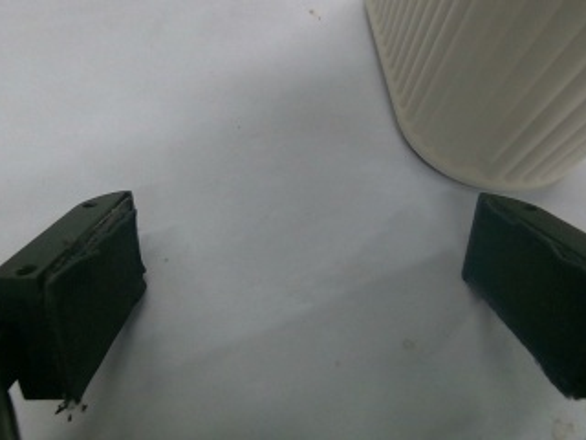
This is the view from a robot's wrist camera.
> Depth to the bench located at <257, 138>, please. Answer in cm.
That's 11.9 centimeters.
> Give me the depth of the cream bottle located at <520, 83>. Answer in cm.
8.7 centimeters.
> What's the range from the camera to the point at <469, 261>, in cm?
Looks like 9.6 centimeters.
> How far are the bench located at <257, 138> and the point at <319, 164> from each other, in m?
Somewhere around 0.020 meters.
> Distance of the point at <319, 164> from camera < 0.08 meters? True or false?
False.
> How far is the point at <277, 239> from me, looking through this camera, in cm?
Estimated at 10.7 centimeters.
